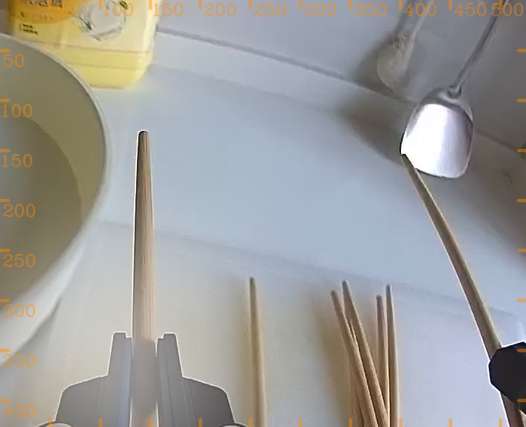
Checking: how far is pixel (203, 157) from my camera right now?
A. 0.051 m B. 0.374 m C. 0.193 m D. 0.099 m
B.
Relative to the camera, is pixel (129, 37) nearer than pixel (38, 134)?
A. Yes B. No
B.
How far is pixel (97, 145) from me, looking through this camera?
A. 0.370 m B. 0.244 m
B.
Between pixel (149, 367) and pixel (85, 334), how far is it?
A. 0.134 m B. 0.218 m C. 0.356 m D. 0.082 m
A.
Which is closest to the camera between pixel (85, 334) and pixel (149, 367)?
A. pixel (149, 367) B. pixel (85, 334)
A.
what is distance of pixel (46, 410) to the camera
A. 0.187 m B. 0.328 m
A.
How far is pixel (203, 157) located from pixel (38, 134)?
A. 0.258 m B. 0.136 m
B.
